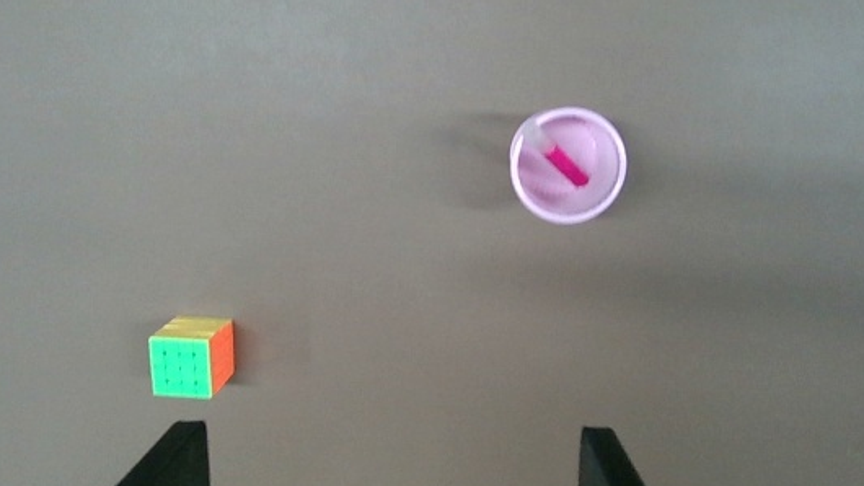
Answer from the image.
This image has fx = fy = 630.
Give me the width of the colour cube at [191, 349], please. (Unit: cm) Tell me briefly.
7.7 centimetres, roughly.
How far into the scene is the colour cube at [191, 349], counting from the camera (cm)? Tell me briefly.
It's about 59.4 centimetres away.
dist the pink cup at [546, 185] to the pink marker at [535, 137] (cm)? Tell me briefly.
Roughly 11.2 centimetres in a straight line.
